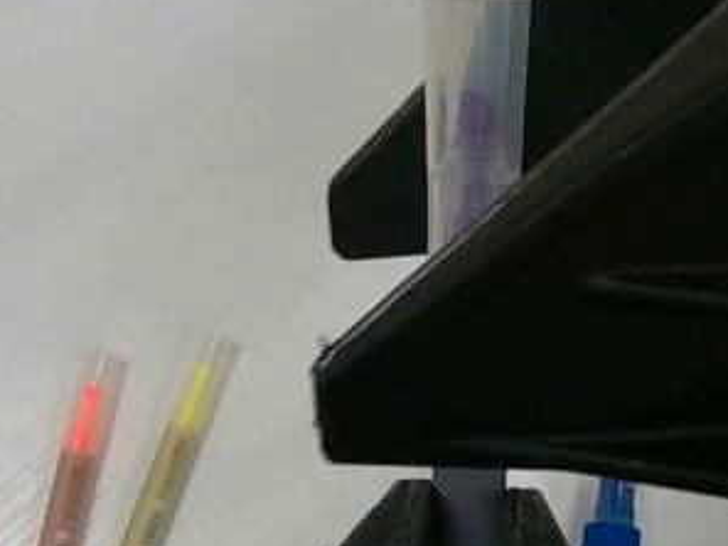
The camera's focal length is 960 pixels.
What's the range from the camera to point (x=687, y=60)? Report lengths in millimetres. About 92 millimetres
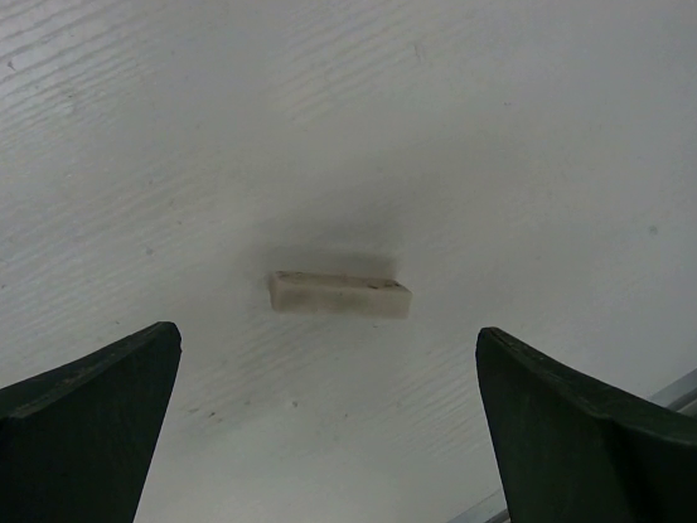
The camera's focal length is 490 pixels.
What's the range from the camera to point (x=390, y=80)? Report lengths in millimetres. About 194 millimetres
